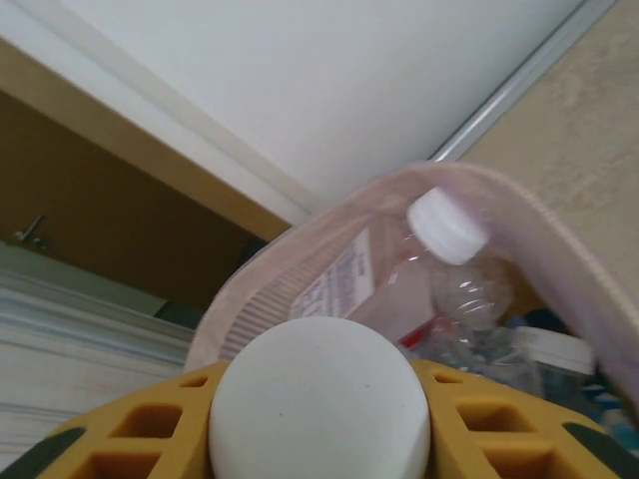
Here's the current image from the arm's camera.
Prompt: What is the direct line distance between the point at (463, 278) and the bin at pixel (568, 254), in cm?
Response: 7.9

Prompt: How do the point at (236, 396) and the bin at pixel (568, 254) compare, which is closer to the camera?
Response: point at (236, 396)

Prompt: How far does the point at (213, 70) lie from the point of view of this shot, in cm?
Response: 47.6

